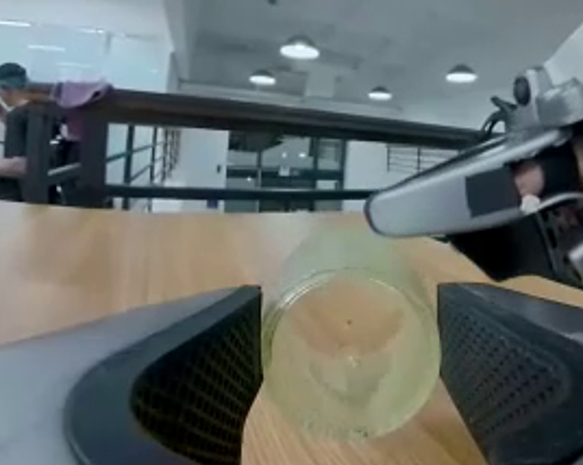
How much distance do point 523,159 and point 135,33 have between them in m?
5.776

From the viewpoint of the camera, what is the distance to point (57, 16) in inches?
148.83

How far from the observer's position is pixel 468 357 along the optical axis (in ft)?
0.265

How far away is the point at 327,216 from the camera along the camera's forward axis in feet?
2.683

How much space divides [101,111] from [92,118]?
0.027 m

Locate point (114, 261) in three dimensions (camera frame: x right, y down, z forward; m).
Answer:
(-0.242, 0.049, 0.448)

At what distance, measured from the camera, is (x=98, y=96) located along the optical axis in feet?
2.217

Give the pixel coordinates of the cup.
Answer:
(346,355)

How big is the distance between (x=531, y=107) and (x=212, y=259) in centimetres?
44.5

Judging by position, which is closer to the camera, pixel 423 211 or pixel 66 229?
pixel 423 211

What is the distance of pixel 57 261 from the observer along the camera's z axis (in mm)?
415

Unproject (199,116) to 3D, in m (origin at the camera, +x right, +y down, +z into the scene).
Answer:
(-0.244, -0.286, 0.798)

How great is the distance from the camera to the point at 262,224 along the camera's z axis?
69.7 centimetres

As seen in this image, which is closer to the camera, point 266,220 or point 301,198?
point 266,220

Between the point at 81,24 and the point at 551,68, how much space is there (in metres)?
5.900

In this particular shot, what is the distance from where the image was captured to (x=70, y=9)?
383.5cm

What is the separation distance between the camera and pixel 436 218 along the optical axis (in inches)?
4.90

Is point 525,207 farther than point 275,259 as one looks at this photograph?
No
